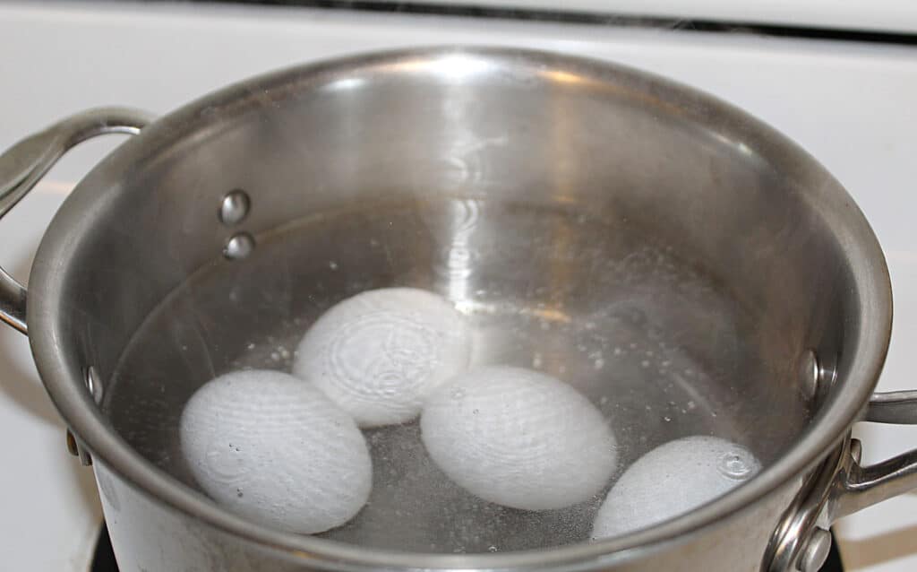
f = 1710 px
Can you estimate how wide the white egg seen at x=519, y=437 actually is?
0.038 m.
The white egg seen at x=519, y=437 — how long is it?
0.056 m.
